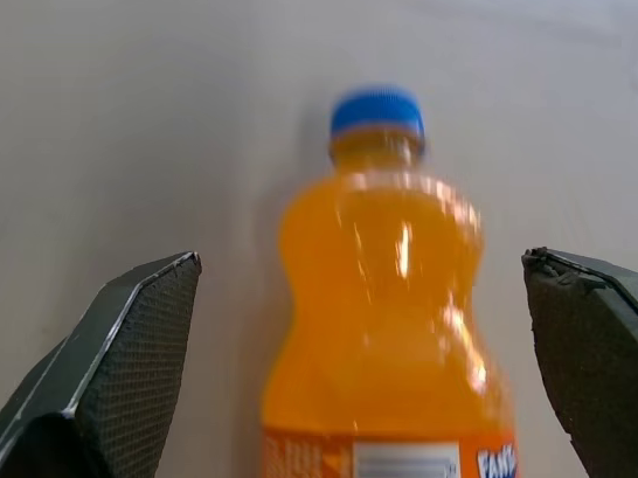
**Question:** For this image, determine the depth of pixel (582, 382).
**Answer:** Approx. 7.7 cm

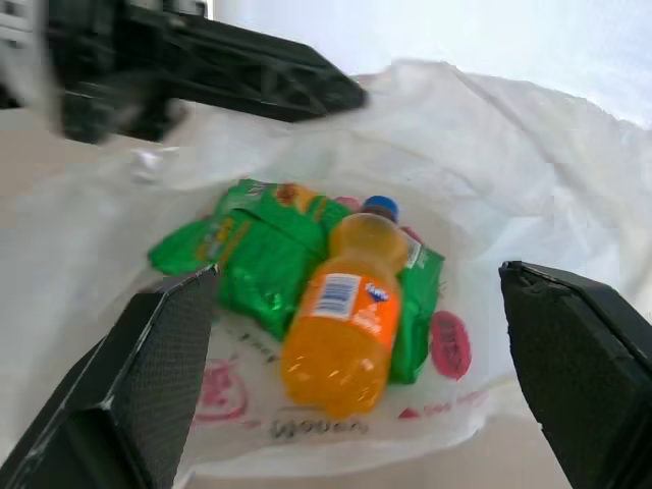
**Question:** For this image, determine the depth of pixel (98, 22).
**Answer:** Approx. 12.6 cm

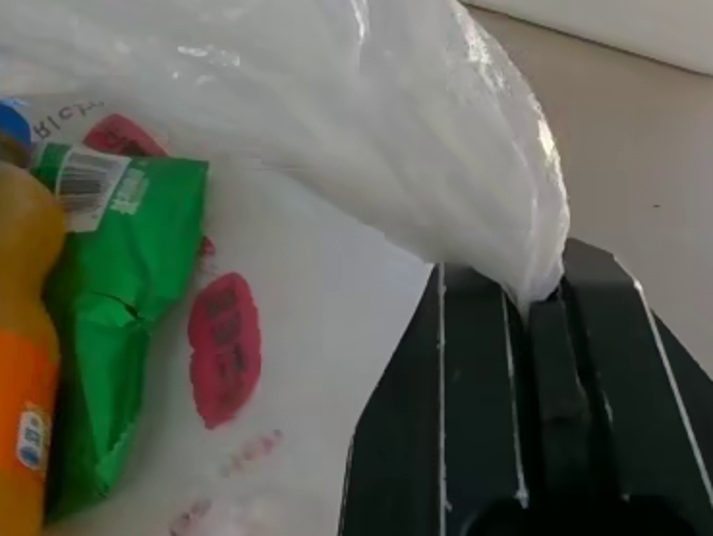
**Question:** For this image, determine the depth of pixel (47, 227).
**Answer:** Approx. 23.0 cm

